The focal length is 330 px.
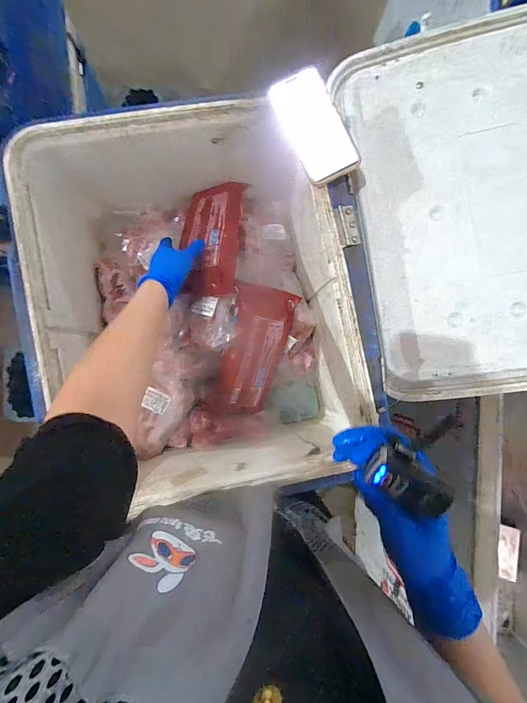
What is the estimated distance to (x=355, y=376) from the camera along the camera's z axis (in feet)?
1.749

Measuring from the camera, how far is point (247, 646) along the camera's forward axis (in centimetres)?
17.6

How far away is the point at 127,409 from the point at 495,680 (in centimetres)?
42.9

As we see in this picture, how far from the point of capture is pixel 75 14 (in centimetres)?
133.8

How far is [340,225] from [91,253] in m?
0.497

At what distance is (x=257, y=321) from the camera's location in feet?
2.016

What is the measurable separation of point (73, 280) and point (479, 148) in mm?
748

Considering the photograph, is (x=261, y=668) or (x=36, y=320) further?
(x=36, y=320)

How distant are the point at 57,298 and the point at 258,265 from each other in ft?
1.195

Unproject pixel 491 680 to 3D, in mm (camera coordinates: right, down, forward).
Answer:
(197, 283, 284)

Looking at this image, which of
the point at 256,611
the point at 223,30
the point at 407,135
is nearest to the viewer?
the point at 256,611

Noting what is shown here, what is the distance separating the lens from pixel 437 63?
0.574m

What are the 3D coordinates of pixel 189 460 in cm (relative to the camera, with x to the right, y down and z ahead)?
(-13.7, 20.2, 61.1)

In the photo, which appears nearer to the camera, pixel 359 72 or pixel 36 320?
pixel 36 320

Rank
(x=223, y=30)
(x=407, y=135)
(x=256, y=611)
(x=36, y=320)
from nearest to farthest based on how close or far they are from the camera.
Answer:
(x=256, y=611), (x=36, y=320), (x=407, y=135), (x=223, y=30)

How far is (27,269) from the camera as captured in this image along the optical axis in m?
0.478

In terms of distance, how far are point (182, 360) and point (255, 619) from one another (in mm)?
522

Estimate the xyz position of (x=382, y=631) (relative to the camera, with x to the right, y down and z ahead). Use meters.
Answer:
(0.087, 0.205, 0.243)

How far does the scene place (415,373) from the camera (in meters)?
0.574

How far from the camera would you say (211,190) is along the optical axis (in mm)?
683

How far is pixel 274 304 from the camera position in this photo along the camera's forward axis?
629 millimetres

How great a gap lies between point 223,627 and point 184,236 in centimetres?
61.9

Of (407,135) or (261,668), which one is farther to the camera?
(407,135)
